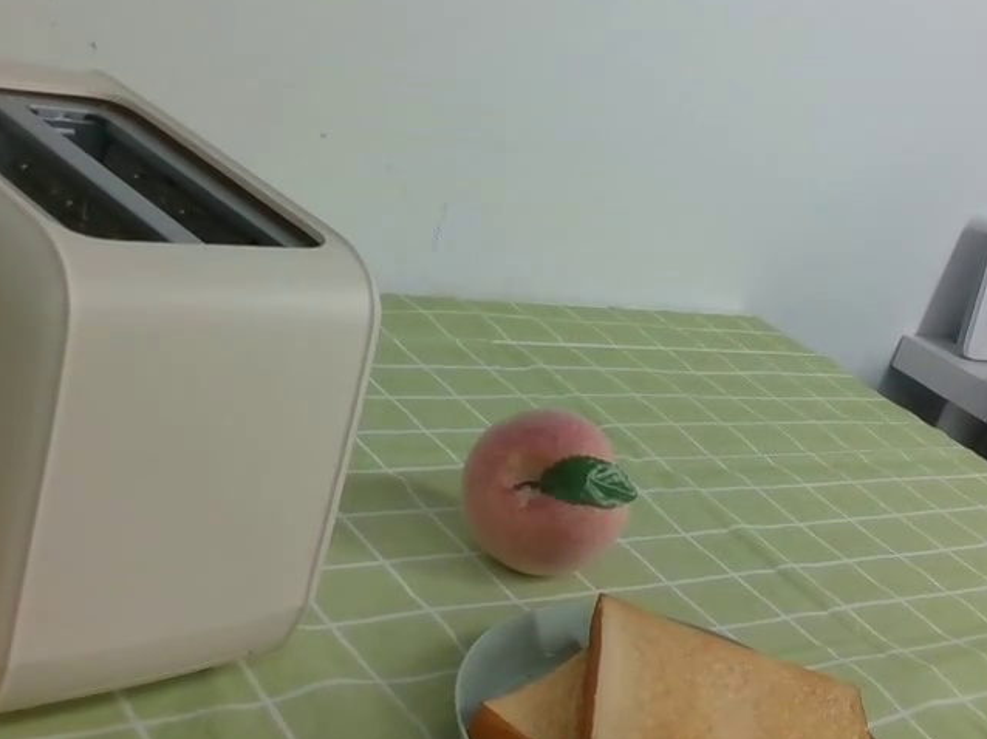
Query: width check, the peach near <549, 490> vs 0.04 metres: is it wider
Return a boolean.
Result: true
Query: farther from camera: the bread near <721, 730> or the peach near <549, 490>?
Result: the peach
